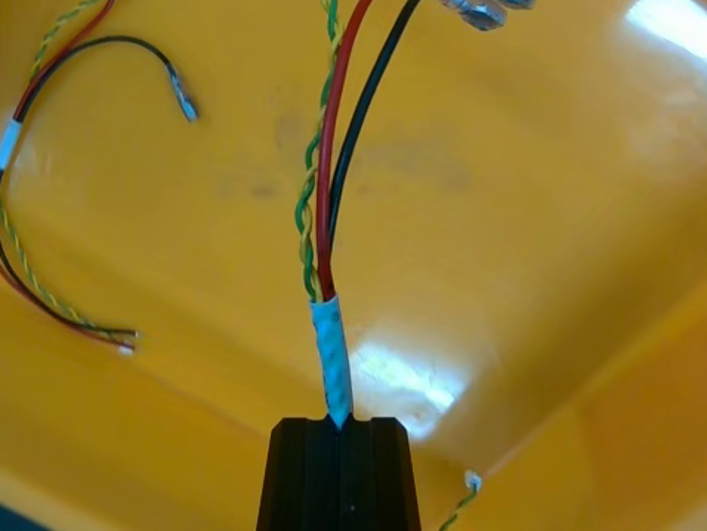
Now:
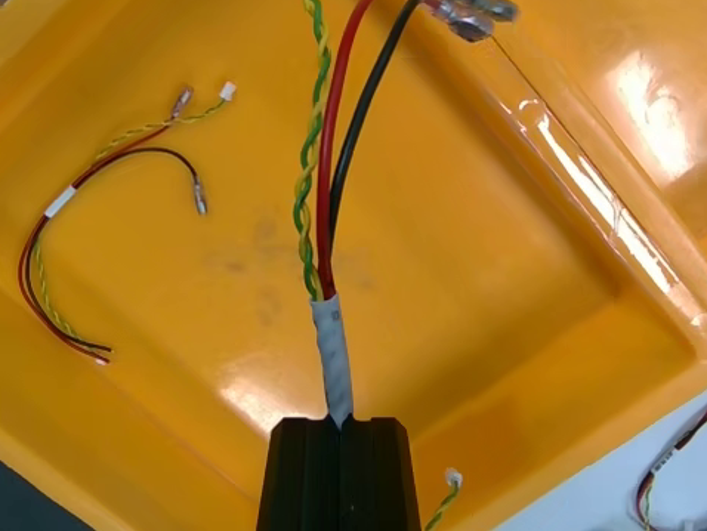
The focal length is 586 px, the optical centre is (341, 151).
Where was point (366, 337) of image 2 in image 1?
[476, 260]
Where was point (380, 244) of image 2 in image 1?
[469, 113]
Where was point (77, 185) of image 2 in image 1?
[20, 116]
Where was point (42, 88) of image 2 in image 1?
out of view
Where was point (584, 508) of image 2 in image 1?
out of view
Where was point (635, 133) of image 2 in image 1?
out of view
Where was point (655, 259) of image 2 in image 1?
out of view
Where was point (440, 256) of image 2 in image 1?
[567, 114]
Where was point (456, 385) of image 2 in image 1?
[629, 309]
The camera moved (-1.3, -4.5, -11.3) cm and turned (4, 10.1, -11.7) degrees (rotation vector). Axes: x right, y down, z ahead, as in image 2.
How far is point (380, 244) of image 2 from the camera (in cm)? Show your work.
Match in image 1: (469, 113)
Lens distortion: small
Corrected for the turn = (469, 113) rotated by (-4, -10.1, 11.7) degrees = (365, 170)
Disparity in y = 170 - 244 = -74 px
Pixels from centre = 170 - 151 = 19 px
Depth = (focal length · move down - pixels from centre · move ahead) / disparity = (586 · (-4.5) - 19 · (-11.3)) / (-74) = (-2637 - (-214.7)) / (-74) = -2422.3 / (-74) = 32.7 cm
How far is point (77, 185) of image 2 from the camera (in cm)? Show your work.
Match in image 1: (20, 116)
Lens distortion: small
Corrected for the turn = (20, 116) rotated by (-4, -10.1, 11.7) degrees = (-115, 72)
Disparity in x = -115 - 77 = -192 px
Pixels from centre = -115 - 341 = -456 px
Depth = (focal length · move right - pixels from centre · move ahead) / disparity = (586 · (-1.3) - (-456) · (-11.3)) / (-192) = (-761.8 - 5152.8) / (-192) = -5914.6 / (-192) = 30.8 cm
